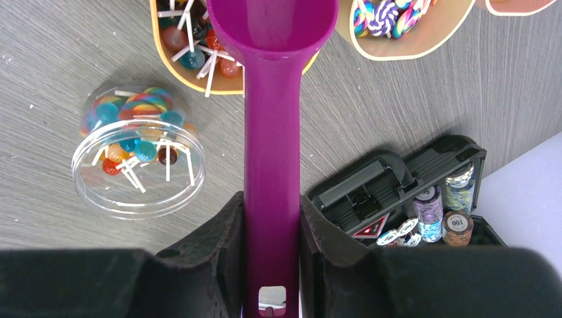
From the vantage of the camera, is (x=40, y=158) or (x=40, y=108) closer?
(x=40, y=108)

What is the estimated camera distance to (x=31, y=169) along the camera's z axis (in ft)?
0.74

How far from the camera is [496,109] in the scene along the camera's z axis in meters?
0.40

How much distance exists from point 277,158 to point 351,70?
195 millimetres

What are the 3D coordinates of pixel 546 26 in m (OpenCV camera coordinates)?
(0.297, -0.151, 0.314)

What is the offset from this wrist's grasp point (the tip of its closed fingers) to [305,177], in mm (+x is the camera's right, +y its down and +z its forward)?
(38, 1, 208)

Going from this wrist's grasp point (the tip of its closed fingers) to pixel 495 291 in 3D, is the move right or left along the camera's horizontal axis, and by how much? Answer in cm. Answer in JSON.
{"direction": "right", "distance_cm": 2.7}

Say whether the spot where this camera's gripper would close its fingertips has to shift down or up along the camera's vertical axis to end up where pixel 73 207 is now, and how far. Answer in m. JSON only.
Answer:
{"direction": "down", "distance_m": 0.023}

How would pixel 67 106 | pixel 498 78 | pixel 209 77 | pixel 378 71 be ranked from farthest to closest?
pixel 498 78
pixel 378 71
pixel 67 106
pixel 209 77

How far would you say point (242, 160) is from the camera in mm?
299

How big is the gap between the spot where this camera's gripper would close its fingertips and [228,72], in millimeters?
94

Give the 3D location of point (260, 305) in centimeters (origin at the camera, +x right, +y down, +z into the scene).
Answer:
(-0.6, 5.3, 10.5)

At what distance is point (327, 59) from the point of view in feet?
0.81

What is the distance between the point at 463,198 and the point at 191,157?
38.4 centimetres

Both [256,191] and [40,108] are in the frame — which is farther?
[40,108]

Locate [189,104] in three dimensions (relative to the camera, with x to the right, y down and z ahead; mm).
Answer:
(-71, -48, 233)

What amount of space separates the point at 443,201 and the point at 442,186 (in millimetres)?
39

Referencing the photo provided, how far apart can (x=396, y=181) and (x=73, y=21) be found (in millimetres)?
360

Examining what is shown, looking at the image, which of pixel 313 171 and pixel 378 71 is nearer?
pixel 378 71

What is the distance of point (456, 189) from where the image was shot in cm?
39.4

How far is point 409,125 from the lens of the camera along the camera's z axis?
357mm

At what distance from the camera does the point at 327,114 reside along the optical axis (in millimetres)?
295

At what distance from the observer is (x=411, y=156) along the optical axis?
1.330 ft

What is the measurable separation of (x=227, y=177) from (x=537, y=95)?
1.499ft

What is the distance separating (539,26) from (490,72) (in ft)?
0.19

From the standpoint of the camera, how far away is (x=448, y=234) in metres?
0.44

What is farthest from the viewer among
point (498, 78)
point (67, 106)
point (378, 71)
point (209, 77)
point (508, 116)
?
point (508, 116)
